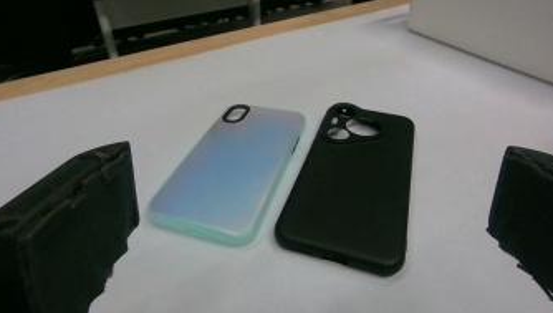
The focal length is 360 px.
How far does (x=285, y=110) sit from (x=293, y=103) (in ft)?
0.048

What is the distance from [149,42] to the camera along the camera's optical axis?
78.52 inches

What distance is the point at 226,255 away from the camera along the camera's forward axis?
0.706 feet

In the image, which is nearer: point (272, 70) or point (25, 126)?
point (25, 126)

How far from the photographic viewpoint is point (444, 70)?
41.0cm

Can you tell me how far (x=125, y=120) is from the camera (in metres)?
0.330

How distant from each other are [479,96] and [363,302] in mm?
273

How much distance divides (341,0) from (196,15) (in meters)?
1.168

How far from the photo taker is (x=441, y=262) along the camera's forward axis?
0.690 ft

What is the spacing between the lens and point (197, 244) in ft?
0.727

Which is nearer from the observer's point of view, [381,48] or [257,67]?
[257,67]

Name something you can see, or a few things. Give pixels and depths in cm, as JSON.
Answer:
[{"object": "iridescent pale-blue phone case", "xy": [230, 173], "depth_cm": 26.2}]

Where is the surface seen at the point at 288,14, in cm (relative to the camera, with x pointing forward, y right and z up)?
(243.5, 8.5, 97.9)

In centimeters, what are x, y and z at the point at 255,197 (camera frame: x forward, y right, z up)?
(24.4, -1.4, -2.8)

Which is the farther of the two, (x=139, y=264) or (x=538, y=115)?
(x=538, y=115)

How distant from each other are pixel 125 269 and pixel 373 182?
6.52 inches

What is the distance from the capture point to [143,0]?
5.173ft

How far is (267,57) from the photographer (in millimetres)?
440
